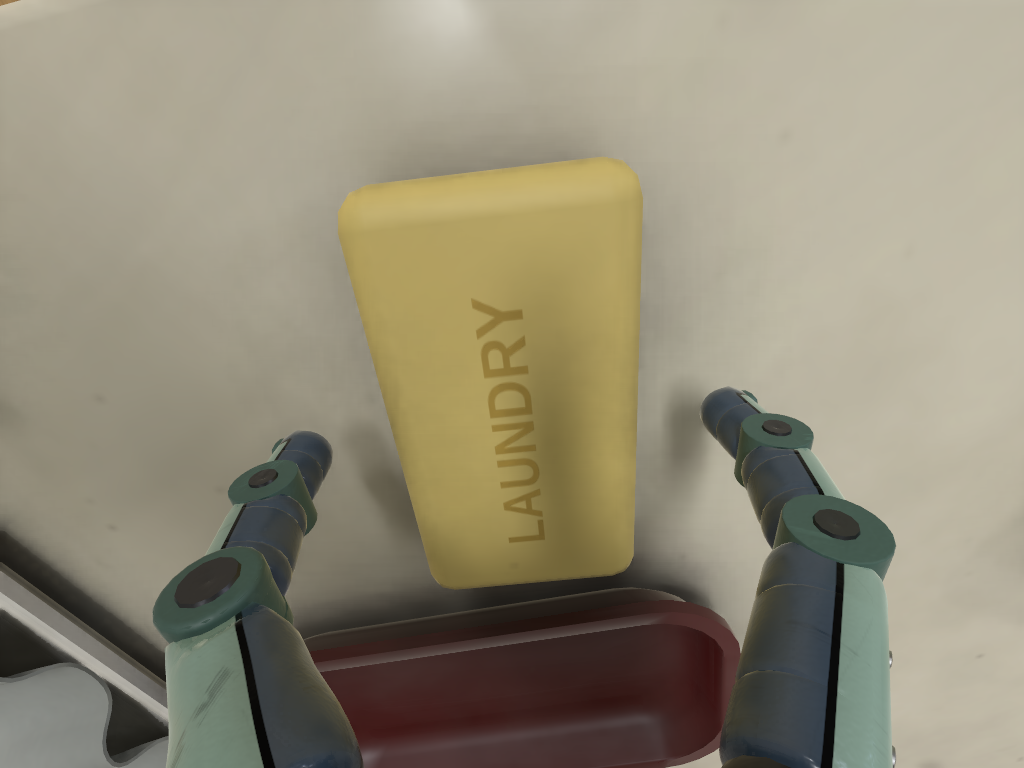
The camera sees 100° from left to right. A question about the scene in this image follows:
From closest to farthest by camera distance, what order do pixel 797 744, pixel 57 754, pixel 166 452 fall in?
pixel 797 744 < pixel 166 452 < pixel 57 754

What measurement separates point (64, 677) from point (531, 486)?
0.667 feet

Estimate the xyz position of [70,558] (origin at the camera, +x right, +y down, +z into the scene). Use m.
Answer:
(-0.145, 0.057, 0.142)

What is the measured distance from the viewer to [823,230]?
10.0 centimetres

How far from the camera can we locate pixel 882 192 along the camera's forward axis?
9.7cm

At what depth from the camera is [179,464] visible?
0.415ft

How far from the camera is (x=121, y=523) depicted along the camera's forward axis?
0.136 meters

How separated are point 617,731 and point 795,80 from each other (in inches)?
8.83

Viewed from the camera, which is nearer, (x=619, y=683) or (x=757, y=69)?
(x=757, y=69)

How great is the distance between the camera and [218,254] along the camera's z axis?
10.0 centimetres

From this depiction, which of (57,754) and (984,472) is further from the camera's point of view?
(57,754)

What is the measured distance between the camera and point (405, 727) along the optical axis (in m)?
0.187

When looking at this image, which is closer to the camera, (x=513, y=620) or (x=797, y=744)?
(x=797, y=744)

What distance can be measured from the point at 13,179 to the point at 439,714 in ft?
0.716

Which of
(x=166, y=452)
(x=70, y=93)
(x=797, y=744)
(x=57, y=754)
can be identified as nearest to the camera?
(x=797, y=744)

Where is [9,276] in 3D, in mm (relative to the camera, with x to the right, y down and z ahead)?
(-118, -25, 102)

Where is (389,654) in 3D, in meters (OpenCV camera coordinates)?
(-0.039, 0.085, 0.136)

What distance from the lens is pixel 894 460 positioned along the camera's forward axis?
0.429 ft

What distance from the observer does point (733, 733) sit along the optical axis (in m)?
0.038

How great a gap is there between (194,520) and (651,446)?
0.470 ft

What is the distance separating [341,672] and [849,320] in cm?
20.8

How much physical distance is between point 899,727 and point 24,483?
1.168ft

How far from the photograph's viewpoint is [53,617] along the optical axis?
0.138 metres
